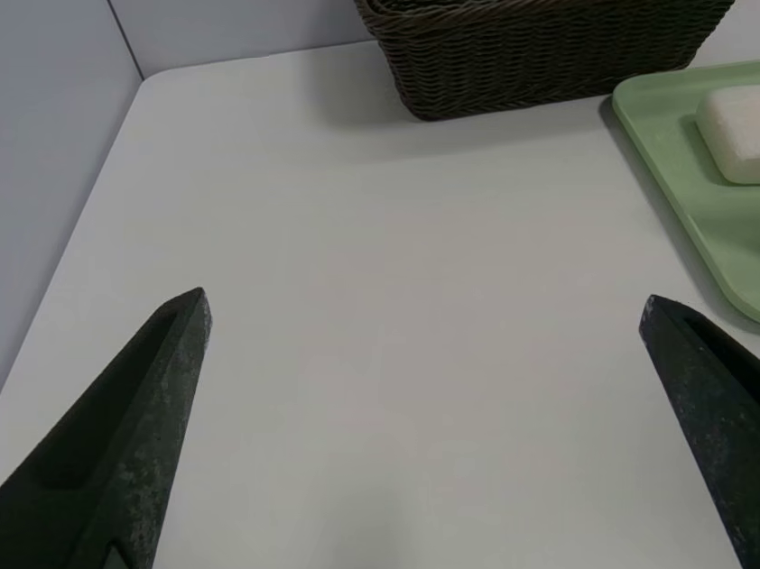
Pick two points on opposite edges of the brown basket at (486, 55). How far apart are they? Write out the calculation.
Real size ~ 24.3 cm
Opposite edges: (388, 59), (690, 59)
Size in pixels = 690 - 388 = 302 px
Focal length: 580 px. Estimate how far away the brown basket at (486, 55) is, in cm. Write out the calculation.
Depth = focal length * real size / size in pixels = 580 * 24.3 / 302 = 46.7 cm
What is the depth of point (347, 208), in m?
0.420
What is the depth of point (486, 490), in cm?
27.0
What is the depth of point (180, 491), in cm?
28.9
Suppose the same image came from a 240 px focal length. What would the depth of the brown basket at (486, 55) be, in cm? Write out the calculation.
Depth = focal length * real size / size in pixels = 240 * 24.3 / 302 = 19.3 cm
